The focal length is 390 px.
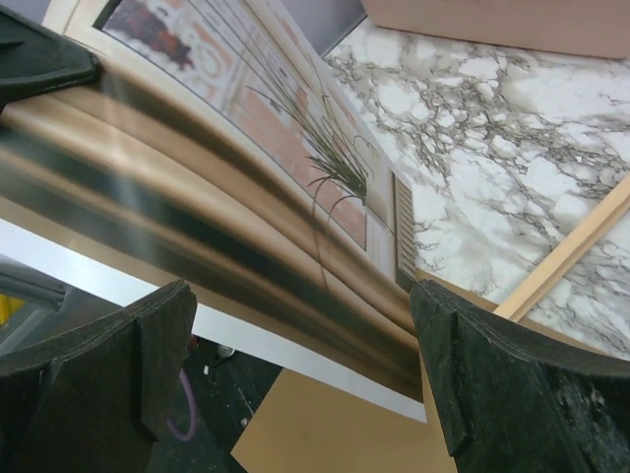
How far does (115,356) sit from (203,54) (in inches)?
8.38

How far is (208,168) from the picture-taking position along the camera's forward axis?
0.234 meters

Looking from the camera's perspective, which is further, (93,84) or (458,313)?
(93,84)

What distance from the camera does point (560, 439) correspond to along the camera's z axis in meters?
0.062

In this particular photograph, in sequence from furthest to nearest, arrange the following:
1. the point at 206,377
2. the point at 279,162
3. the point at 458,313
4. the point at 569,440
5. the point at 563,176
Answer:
the point at 206,377, the point at 563,176, the point at 279,162, the point at 458,313, the point at 569,440

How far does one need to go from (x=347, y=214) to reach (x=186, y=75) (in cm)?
17.1

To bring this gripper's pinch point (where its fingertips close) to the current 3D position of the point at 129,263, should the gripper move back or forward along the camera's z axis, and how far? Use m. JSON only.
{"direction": "forward", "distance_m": 0.053}

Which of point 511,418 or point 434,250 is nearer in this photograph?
point 511,418

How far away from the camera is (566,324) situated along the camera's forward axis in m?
0.378

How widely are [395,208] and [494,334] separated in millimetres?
363

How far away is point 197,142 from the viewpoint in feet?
0.759

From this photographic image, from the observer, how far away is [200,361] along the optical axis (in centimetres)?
53.7

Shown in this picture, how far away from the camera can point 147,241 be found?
0.207 m

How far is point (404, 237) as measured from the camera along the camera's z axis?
443 millimetres

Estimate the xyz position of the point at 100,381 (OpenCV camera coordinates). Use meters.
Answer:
(-0.048, 0.032, 0.084)

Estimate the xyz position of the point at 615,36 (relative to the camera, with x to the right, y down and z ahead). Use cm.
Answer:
(34.3, -23.2, 44.1)

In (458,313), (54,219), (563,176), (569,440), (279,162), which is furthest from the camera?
(563,176)

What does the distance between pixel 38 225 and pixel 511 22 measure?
1.875ft

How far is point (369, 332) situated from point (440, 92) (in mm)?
406

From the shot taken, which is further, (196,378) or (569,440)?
(196,378)

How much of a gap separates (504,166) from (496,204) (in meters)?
0.055

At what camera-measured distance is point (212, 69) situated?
0.248 m

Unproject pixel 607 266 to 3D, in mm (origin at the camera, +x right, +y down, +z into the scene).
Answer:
(292, 28, 384)

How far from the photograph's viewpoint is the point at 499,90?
1.720 ft

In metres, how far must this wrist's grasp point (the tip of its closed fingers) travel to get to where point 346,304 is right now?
0.161

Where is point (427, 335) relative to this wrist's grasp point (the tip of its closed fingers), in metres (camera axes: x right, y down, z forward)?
(0.043, 0.013, -0.020)

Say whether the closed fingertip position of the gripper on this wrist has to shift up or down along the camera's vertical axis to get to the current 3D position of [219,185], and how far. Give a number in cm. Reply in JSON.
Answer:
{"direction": "up", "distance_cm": 5.2}
